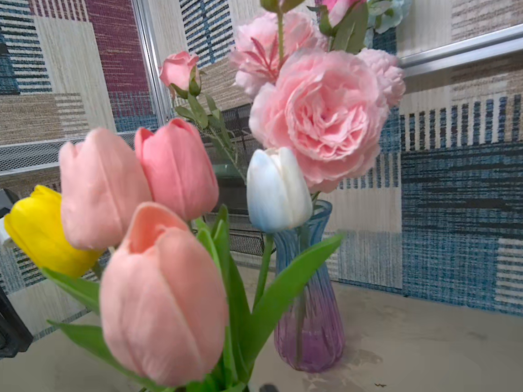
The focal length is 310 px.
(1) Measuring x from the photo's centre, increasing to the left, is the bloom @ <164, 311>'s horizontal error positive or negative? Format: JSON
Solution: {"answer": "positive"}
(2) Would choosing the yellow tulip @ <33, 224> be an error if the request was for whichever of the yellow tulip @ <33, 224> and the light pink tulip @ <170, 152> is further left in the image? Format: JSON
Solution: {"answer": "no"}
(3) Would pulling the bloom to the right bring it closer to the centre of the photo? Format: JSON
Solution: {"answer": "yes"}
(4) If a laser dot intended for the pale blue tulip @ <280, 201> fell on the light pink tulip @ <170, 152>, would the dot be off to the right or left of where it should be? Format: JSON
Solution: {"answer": "left"}
